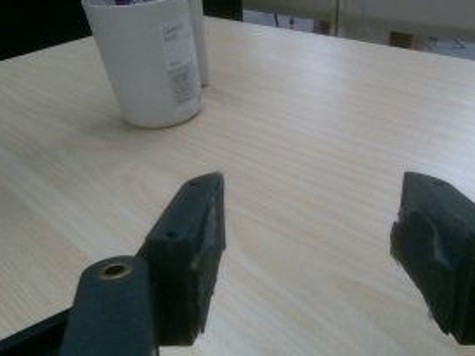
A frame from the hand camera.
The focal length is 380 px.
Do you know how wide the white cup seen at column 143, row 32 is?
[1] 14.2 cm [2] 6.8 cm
[2] 6.8 cm
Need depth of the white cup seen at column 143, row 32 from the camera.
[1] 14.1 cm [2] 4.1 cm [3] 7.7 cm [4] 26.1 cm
[4] 26.1 cm
